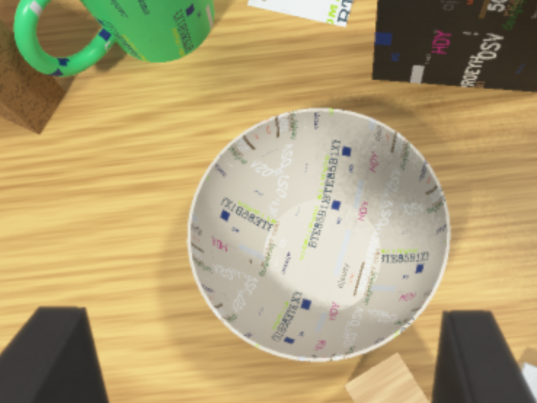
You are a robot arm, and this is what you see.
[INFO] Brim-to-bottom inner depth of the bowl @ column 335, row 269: 0.05 m
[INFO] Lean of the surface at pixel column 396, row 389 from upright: 90 deg
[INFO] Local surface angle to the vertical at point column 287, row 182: 38 deg
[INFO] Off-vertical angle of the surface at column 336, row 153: 31 deg
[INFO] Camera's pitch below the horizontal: 70 deg
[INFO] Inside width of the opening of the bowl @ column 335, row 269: 0.12 m
